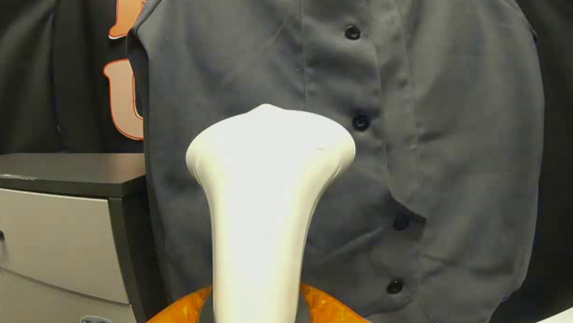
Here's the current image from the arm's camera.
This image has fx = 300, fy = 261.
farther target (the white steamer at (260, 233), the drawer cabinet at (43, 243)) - the drawer cabinet
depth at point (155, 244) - 32.6 cm
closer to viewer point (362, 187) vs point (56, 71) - point (362, 187)
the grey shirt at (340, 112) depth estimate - 27.9 cm
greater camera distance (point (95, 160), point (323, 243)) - point (95, 160)
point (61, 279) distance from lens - 29.1 cm
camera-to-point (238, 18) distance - 28.3 cm
